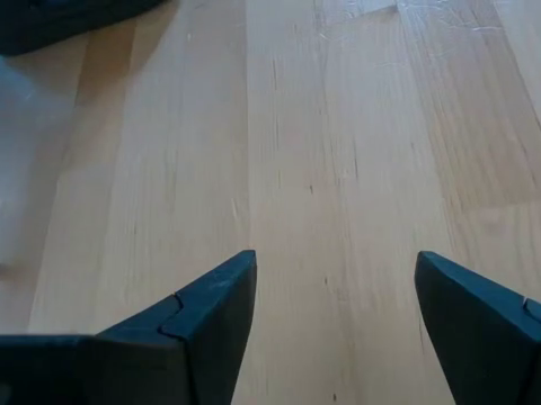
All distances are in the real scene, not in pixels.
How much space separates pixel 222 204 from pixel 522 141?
14.7 centimetres

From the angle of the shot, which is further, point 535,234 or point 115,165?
point 115,165

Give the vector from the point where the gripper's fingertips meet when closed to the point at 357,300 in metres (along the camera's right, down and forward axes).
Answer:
(0.017, 0.022, 0.046)

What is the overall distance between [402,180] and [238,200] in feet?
0.279

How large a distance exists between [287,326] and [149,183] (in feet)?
0.402

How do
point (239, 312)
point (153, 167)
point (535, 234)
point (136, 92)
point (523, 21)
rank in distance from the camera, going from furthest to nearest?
point (136, 92)
point (153, 167)
point (523, 21)
point (535, 234)
point (239, 312)

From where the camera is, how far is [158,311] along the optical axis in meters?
0.072

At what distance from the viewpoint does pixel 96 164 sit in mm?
252

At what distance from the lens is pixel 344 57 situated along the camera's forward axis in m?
0.203

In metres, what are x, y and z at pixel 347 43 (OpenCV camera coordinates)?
(0.044, -0.091, 0.206)

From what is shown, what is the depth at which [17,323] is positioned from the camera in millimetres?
227

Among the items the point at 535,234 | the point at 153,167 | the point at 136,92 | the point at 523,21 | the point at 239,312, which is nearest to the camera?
the point at 239,312

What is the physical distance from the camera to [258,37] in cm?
23.6

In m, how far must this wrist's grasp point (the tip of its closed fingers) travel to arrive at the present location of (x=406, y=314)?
0.056

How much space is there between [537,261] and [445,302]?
79mm

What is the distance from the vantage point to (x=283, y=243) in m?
0.177

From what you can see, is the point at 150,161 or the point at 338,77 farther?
the point at 150,161

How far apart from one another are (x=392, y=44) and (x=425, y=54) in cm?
2.0

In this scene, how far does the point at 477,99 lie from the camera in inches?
6.43

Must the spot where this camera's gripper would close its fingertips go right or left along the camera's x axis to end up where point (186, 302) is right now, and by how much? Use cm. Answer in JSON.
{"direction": "left", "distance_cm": 3.7}

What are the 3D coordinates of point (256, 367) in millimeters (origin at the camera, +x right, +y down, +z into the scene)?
(-6, 73, 161)

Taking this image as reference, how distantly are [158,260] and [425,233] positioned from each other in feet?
0.454

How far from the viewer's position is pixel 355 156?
0.178 metres

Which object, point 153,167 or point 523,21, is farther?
point 153,167

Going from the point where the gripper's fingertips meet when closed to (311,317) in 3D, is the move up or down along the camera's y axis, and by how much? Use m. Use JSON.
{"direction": "down", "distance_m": 0.031}

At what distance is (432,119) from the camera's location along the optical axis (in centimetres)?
16.9

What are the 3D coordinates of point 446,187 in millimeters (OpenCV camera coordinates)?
(78, -7, 155)
